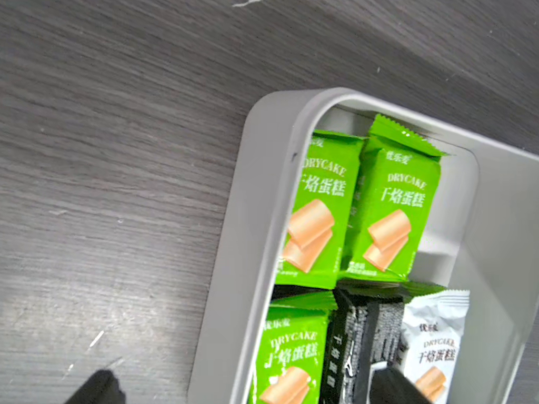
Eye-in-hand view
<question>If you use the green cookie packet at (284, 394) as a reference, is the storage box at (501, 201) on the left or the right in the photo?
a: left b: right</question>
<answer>b</answer>
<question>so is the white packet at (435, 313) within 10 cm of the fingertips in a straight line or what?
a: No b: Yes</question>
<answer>a</answer>
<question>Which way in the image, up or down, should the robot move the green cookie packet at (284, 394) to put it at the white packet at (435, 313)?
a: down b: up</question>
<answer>b</answer>
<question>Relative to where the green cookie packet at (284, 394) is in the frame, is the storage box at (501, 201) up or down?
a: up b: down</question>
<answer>a</answer>
